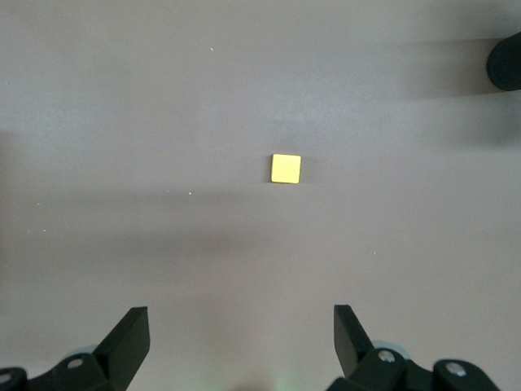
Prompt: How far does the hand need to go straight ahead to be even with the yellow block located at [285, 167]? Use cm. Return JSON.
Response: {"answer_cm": 42.0}

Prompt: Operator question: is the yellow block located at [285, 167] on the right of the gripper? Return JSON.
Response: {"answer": true}

